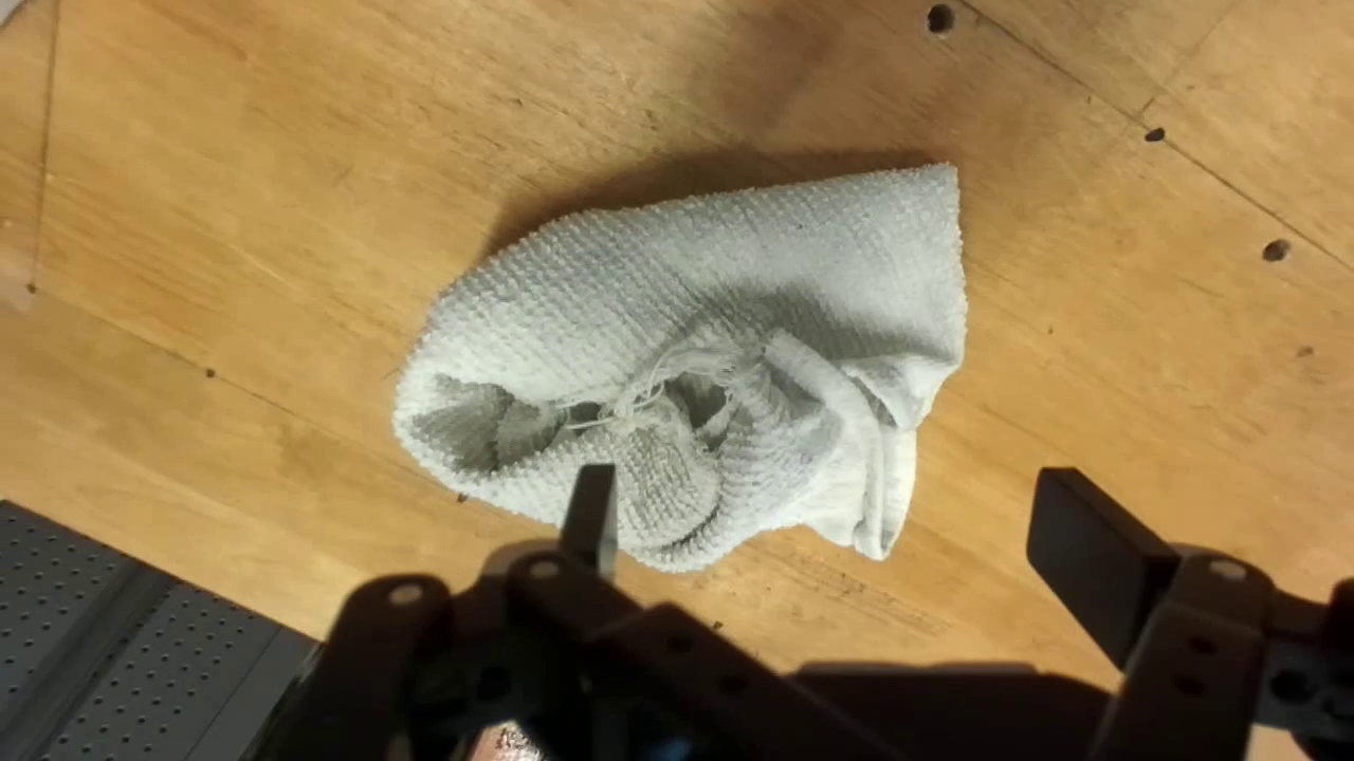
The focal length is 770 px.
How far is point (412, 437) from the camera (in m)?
0.29
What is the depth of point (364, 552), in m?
0.43
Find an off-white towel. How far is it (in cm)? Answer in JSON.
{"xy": [707, 339], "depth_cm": 27.6}
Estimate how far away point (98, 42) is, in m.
0.31
